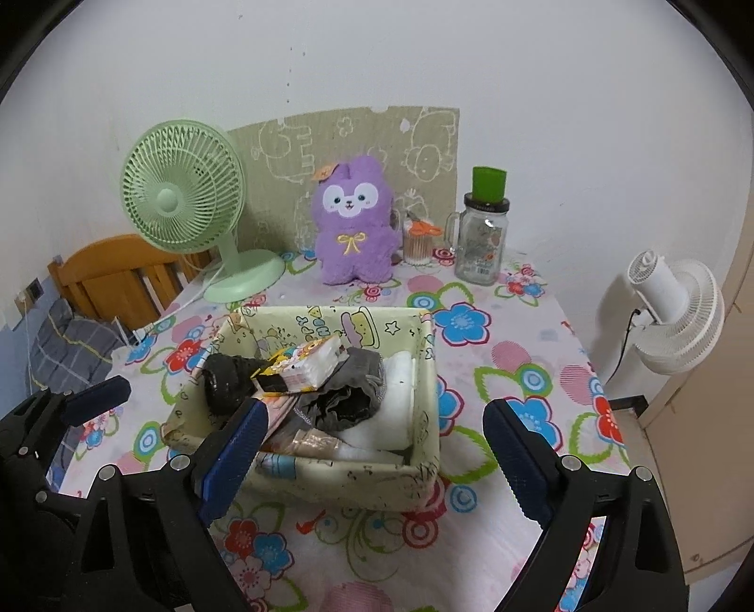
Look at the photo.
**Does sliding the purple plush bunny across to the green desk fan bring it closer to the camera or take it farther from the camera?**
Closer.

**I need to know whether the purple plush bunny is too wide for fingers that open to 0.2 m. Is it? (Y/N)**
N.

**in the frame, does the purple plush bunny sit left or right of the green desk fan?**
Right.

